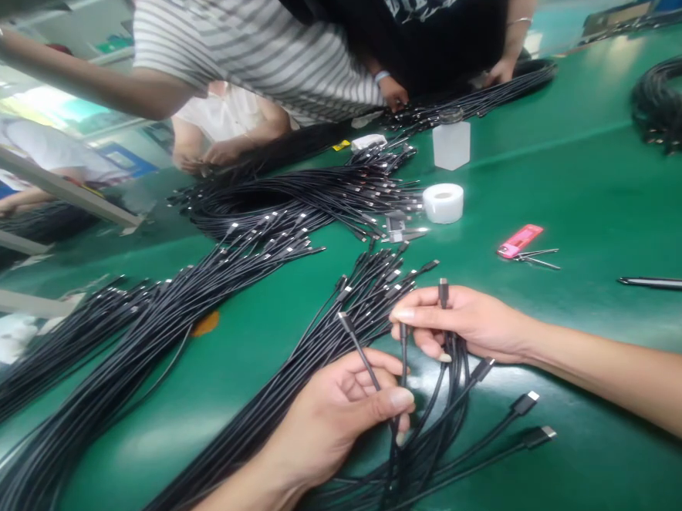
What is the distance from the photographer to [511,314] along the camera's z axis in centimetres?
18.9

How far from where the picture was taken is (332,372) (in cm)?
21.7

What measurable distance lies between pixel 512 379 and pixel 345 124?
38.33 inches

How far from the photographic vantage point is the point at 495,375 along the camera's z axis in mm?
213

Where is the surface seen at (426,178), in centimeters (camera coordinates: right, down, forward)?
(18.0, -20.8, 48.0)

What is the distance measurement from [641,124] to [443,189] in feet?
1.561

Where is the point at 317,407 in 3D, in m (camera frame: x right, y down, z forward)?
(-0.016, 0.157, 0.194)

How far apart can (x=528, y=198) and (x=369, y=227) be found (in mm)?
281

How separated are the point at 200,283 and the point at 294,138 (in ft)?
2.294

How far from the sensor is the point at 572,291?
0.236 metres

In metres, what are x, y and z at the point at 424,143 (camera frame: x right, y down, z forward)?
(0.220, -0.386, 0.610)

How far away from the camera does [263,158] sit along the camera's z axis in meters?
0.776

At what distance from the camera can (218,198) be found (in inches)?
23.92

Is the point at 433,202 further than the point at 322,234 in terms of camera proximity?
No

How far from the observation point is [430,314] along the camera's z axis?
0.205 metres

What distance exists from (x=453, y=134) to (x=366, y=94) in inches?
20.19

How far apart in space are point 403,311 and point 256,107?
1.084m

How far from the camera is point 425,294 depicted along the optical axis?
0.239m

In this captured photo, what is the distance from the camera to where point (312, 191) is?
0.500 m
